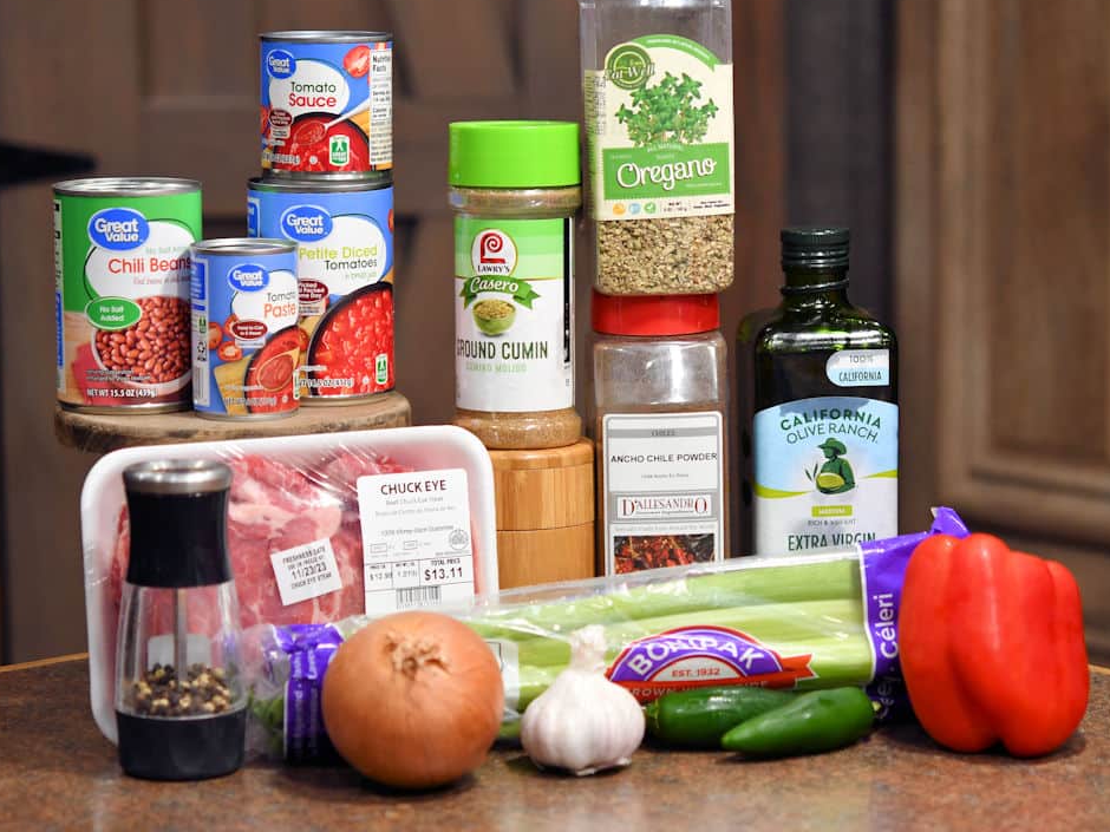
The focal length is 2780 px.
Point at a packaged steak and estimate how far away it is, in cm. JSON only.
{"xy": [319, 525], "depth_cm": 126.7}
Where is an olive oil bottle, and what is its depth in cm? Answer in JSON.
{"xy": [816, 408], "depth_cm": 131.4}
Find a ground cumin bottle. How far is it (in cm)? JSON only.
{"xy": [514, 279], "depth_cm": 131.4}
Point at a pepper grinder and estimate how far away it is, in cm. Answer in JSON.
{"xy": [177, 628], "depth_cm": 117.8}
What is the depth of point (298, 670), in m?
1.206
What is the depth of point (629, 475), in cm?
133.1
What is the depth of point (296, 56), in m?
1.315
